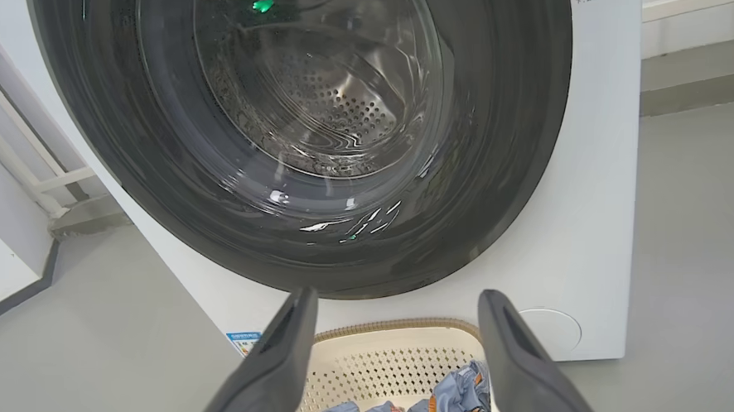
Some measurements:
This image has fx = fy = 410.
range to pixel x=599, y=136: 13.6 in.
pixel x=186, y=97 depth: 17.4 in.
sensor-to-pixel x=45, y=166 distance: 63.8 in.
